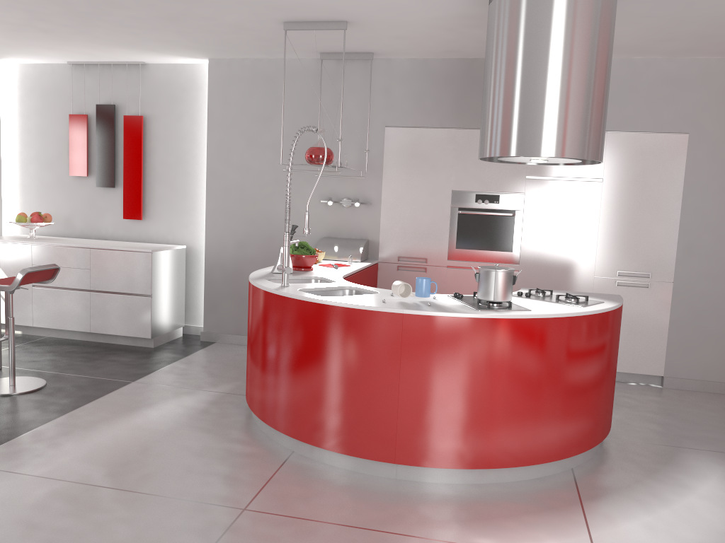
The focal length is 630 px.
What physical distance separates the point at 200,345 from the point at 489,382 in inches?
135

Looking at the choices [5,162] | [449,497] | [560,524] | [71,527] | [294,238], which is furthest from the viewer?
[5,162]

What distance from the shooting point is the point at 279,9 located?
4071 millimetres

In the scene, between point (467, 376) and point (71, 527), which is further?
point (467, 376)

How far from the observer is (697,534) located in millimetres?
2771

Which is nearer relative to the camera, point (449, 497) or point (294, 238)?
point (449, 497)

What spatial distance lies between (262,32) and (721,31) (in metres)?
3.14

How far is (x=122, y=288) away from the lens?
5546 millimetres

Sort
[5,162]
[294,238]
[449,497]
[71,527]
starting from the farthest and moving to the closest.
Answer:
1. [5,162]
2. [294,238]
3. [449,497]
4. [71,527]

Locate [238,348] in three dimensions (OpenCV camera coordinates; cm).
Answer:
(-113, 70, 570)

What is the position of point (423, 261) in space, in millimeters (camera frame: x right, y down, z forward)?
(529, -83, 5427)

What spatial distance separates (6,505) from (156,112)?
4.20 meters

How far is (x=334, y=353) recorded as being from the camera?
126 inches

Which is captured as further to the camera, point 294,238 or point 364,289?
point 294,238

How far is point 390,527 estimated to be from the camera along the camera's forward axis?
2708 mm

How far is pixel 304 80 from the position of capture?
5.48m

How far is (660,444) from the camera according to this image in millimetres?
3838

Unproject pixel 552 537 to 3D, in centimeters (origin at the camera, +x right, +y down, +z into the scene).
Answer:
(81, 114, 269)

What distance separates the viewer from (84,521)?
264cm

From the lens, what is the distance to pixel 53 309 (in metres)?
5.72

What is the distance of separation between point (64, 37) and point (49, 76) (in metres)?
1.30

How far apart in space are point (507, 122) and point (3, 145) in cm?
553

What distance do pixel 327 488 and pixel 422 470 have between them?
1.60 ft
